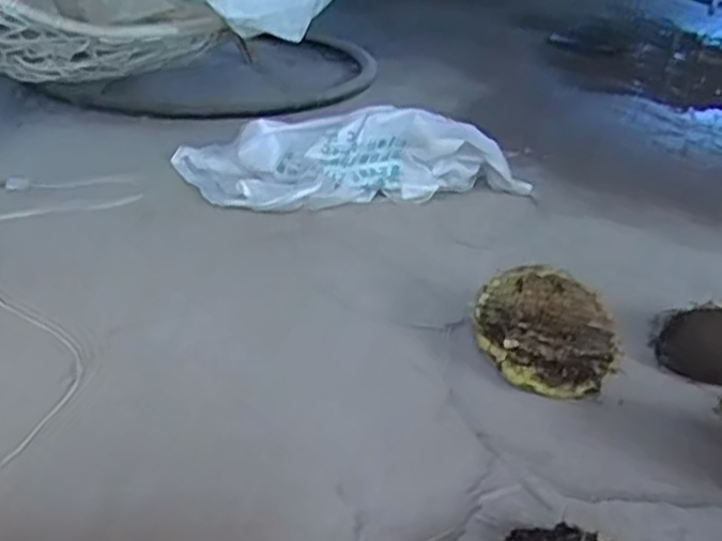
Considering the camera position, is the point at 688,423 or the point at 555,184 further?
the point at 555,184

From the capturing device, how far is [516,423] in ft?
3.228

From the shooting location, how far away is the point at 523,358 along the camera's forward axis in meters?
1.035

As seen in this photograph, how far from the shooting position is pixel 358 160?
5.086 ft

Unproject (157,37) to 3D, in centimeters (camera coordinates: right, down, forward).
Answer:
(-36.5, -41.8, 142.6)

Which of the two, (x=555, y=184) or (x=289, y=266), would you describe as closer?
(x=289, y=266)

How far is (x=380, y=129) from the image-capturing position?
1623 mm

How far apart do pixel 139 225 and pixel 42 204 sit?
0.738ft

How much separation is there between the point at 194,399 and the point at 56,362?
0.205 metres

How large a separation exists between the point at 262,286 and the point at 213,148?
591 millimetres

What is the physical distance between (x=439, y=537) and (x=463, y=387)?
25.7cm

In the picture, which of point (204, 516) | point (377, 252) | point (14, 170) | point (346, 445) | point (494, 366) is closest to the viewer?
point (204, 516)

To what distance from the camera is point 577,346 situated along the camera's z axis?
1.072 m

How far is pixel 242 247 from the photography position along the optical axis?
1.348 metres

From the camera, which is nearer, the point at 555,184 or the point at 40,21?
the point at 40,21

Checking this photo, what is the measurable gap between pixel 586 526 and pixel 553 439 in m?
0.170

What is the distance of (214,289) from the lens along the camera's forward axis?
1.282 metres

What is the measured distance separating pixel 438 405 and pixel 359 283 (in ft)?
0.991

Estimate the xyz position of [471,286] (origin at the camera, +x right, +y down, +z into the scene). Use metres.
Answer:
(0.194, 0.027, 1.420)

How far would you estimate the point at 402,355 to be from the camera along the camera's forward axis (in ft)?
3.665

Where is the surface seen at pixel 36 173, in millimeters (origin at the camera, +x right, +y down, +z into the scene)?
(-669, -200, 1629)

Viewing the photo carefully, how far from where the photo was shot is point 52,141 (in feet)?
5.850

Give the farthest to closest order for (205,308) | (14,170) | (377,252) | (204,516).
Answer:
(14,170) → (377,252) → (205,308) → (204,516)
